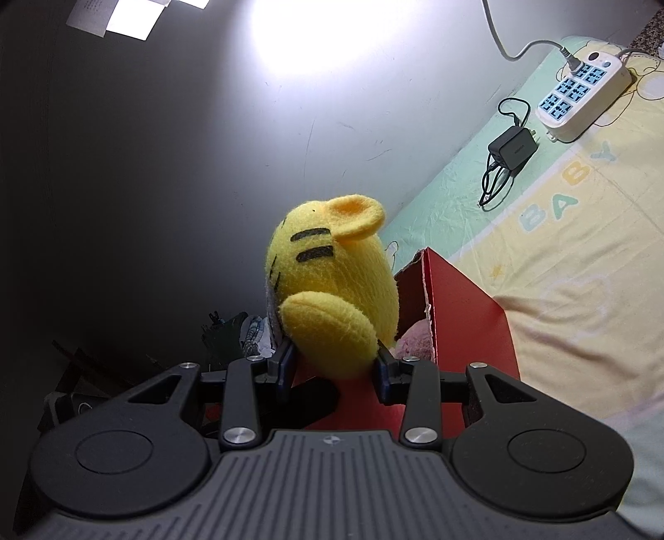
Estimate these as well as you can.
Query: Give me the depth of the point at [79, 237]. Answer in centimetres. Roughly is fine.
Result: approx. 99 centimetres
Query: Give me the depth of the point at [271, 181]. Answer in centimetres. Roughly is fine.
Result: approx. 72 centimetres
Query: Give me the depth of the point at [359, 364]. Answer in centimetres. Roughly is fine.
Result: approx. 11 centimetres
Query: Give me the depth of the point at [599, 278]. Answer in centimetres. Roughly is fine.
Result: approx. 20 centimetres
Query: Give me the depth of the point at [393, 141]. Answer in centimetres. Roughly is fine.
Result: approx. 60 centimetres
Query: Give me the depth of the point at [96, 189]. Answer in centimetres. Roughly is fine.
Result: approx. 80 centimetres
